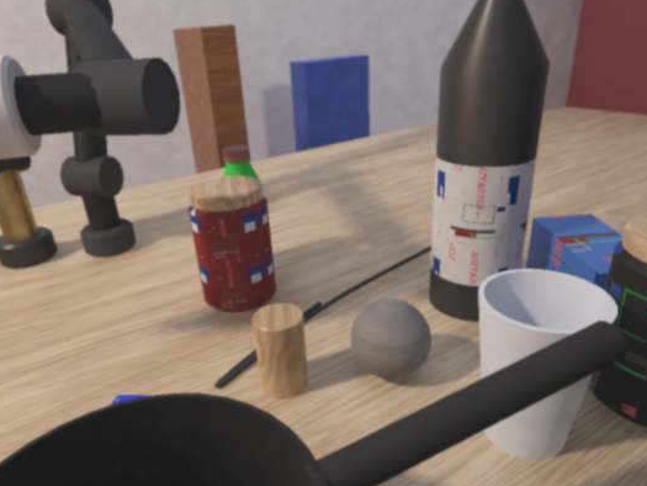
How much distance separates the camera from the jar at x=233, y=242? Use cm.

I'd say 48.6 cm.

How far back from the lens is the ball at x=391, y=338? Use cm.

Approximately 37.9 cm.

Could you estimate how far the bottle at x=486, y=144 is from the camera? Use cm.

That's 41.9 cm.

